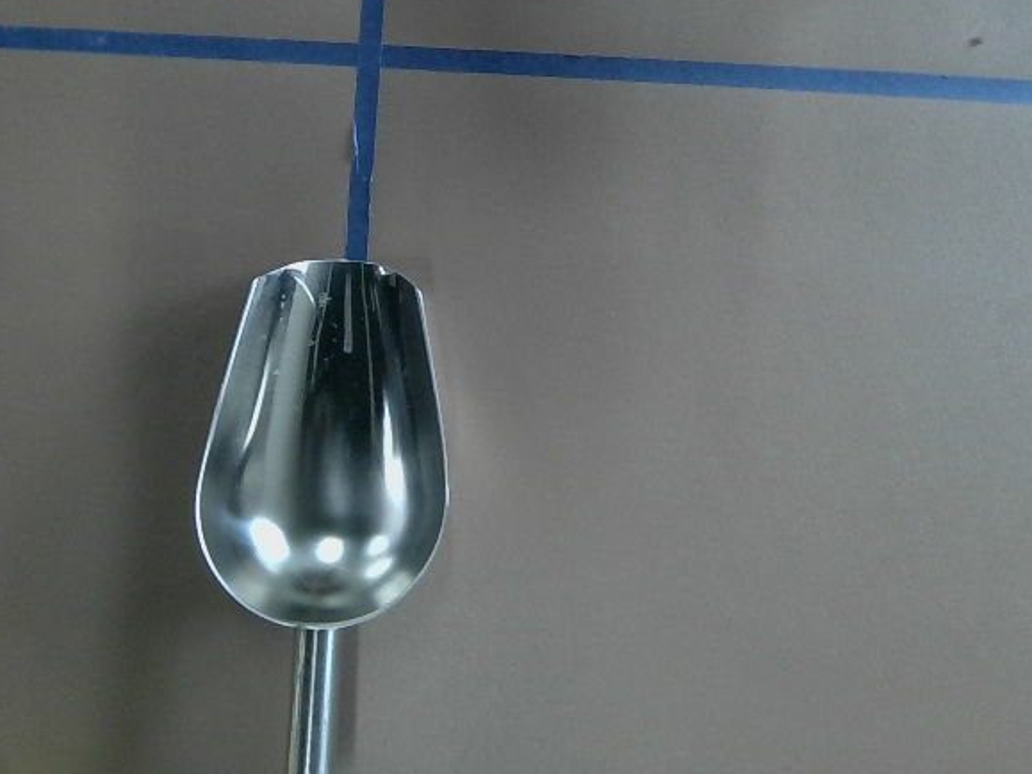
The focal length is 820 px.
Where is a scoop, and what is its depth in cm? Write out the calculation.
Location: (323, 480)
Edges: (196, 517), (442, 517)
Apparent size = 442 − 196 = 246 px
True size ≈ 9.6 cm
Depth = focal length × true size ÷ apparent size = 820 × 9.6 ÷ 246 = 32.0 cm
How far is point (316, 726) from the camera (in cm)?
32.5
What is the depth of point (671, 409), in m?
0.360
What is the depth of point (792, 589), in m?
0.359
